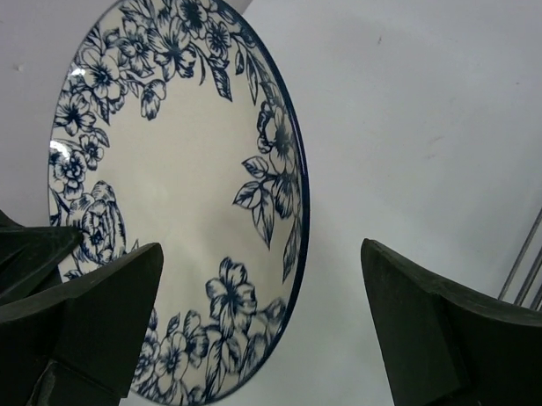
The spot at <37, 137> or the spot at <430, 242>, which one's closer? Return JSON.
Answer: {"value": "spot at <430, 242>"}
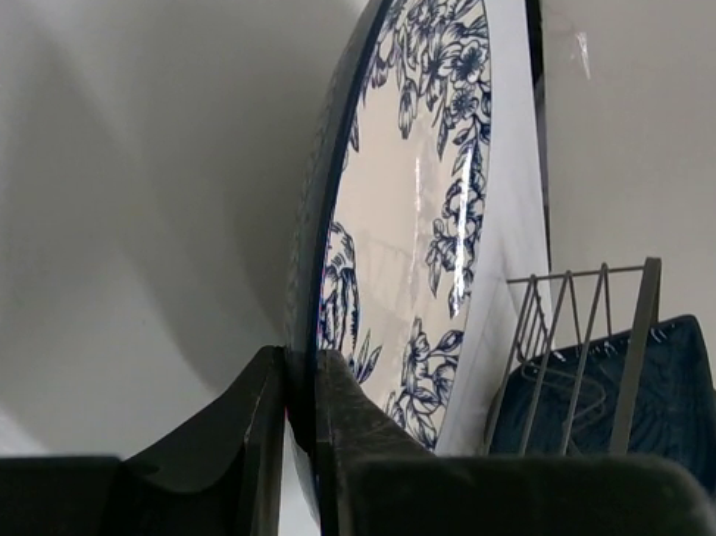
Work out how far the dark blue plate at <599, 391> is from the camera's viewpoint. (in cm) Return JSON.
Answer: {"value_cm": 44.7}
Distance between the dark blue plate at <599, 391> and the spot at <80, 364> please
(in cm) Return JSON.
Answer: {"value_cm": 40.1}
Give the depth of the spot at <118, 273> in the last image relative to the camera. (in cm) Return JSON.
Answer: {"value_cm": 15.8}
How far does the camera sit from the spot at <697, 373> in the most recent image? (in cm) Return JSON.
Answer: {"value_cm": 40.9}
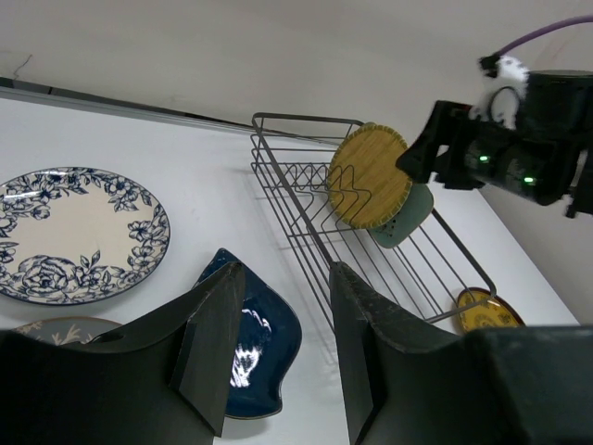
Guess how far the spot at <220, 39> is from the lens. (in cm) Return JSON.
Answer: {"value_cm": 62.5}
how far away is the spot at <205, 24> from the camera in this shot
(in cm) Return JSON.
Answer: {"value_cm": 60.0}
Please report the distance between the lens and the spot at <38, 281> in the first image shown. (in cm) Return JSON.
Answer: {"value_cm": 23.8}
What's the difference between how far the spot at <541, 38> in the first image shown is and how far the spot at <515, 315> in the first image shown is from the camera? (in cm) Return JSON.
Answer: {"value_cm": 20.9}
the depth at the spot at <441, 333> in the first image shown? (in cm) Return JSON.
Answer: {"value_cm": 7.7}
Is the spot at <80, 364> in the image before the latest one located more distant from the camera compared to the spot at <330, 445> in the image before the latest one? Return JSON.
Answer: {"value": true}
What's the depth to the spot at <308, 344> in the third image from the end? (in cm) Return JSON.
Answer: {"value_cm": 31.5}
